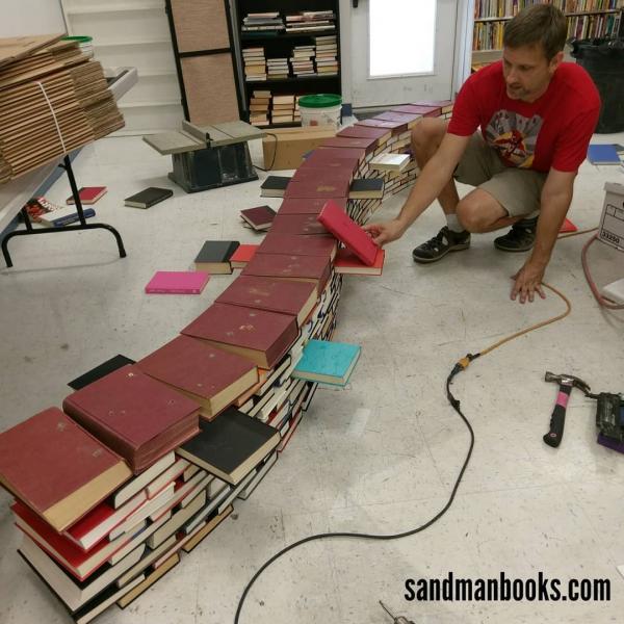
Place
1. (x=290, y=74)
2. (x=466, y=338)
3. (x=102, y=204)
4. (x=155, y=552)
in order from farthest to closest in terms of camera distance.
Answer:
(x=290, y=74) → (x=102, y=204) → (x=466, y=338) → (x=155, y=552)

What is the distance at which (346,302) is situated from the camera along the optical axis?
7.73ft

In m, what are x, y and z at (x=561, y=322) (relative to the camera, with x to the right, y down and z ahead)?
(0.92, 0.04, 2.15)

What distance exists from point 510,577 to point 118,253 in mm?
2301

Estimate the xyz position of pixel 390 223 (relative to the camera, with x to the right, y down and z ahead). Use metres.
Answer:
(0.30, -0.34, 2.20)

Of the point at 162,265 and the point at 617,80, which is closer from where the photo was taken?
the point at 162,265

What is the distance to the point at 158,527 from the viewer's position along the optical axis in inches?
50.7

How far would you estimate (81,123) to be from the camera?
215 cm

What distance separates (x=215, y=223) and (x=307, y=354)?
163cm

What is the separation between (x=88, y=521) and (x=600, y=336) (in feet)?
5.77

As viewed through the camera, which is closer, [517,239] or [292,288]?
[292,288]

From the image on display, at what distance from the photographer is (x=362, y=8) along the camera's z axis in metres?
4.93

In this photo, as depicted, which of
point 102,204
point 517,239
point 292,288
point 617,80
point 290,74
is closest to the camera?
point 292,288

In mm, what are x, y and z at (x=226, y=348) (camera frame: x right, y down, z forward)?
(-224, 96, 1516)

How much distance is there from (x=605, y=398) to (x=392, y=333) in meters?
0.74

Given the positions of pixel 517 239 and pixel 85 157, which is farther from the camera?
pixel 85 157

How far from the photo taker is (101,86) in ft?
7.73

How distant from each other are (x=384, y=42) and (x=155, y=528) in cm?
491

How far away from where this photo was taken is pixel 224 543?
4.64 ft

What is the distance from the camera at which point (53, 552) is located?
3.83 ft

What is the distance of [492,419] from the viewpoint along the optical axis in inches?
68.0

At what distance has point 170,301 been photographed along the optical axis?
2.44 m

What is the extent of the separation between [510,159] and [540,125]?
25 centimetres
